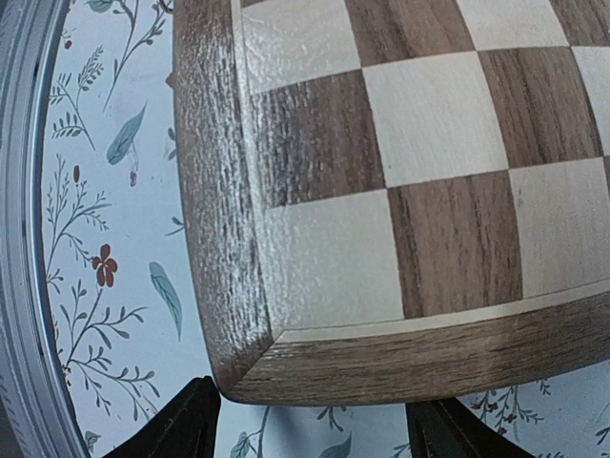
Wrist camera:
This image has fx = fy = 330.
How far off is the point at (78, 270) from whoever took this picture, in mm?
Its depth is about 131 mm.
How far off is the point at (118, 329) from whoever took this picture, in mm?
Its depth is about 125 mm.
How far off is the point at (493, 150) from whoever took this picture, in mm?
Its depth is about 77 mm.
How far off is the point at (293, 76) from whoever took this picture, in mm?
Its depth is about 87 mm.
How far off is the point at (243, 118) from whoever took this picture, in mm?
Its depth is about 87 mm.
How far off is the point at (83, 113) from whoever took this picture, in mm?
Its depth is about 129 mm.
